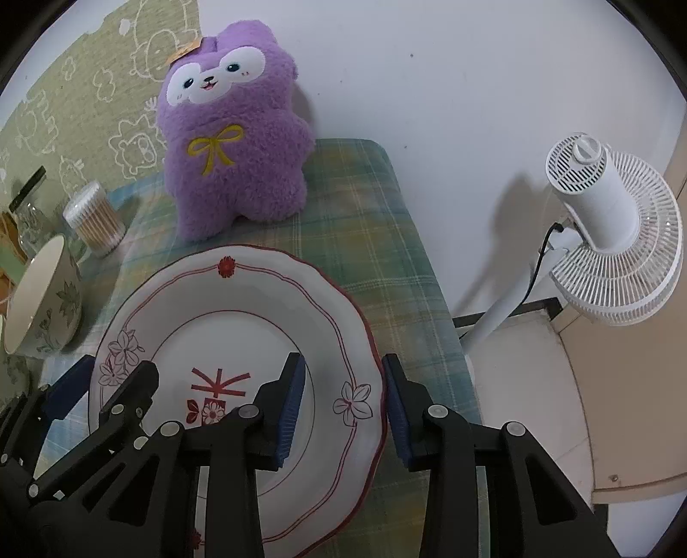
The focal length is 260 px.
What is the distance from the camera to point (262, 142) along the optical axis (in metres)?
0.163

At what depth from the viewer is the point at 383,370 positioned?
10.7 centimetres

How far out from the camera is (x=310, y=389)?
12.6 cm

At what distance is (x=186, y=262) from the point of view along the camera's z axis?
147 millimetres

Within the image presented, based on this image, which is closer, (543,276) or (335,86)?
(335,86)

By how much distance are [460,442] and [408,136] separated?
35.0 centimetres

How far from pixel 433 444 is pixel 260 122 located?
0.213m

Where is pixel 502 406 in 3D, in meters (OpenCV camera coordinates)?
(0.568, 0.396, 0.748)

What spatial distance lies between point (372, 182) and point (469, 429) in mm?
220

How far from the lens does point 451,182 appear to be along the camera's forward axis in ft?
1.209

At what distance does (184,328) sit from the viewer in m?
0.148

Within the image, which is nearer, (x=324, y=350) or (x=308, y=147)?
(x=324, y=350)

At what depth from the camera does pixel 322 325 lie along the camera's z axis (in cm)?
12.7

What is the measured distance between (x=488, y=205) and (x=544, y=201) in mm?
153

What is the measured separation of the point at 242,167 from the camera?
6.44 inches

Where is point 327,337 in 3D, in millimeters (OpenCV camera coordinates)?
(-7, 20, 125)

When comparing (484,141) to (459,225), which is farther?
(459,225)

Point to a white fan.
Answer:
(610, 232)
